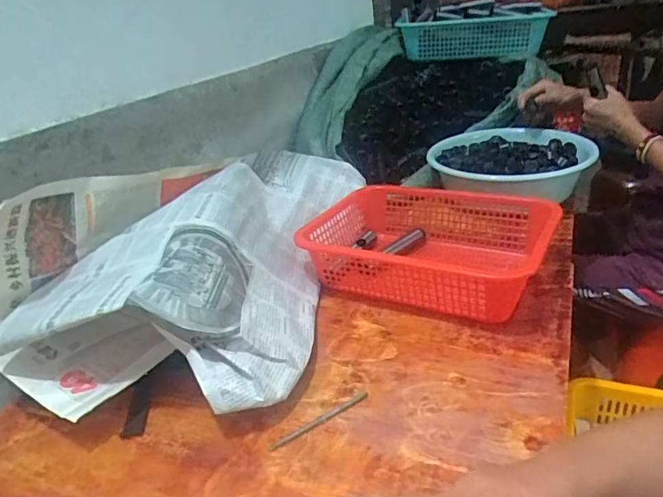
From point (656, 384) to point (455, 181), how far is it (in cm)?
57.3

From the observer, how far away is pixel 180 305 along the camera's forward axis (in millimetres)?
500

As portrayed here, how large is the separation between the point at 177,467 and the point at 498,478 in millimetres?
308

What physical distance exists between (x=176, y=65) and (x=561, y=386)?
985 millimetres

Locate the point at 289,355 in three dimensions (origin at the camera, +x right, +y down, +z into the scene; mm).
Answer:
(-47, 121, 552)

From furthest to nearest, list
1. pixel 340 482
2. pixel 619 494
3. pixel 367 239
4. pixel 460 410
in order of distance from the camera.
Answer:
pixel 367 239 > pixel 460 410 > pixel 340 482 > pixel 619 494

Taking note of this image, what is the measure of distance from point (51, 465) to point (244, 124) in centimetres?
58.2

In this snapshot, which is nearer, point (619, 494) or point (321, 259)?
point (619, 494)

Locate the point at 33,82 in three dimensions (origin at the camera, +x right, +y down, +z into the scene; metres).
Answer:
(-0.638, -0.357, 1.050)

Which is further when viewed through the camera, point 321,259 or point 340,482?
point 321,259

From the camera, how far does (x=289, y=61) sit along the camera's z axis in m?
0.880

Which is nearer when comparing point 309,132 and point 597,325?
point 309,132

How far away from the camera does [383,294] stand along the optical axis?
68.3cm

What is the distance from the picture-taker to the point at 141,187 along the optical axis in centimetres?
67.7

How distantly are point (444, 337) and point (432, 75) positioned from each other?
24.87 inches

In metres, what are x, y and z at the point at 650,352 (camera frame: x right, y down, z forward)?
(0.613, 0.200, 0.932)

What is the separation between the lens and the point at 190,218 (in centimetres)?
62.6

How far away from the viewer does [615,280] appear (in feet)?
2.852

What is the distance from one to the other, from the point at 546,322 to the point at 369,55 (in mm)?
639

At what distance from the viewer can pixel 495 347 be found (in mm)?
575

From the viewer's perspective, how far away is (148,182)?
2.251ft

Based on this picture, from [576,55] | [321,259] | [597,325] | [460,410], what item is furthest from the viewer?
[576,55]

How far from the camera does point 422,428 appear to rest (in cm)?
48.7
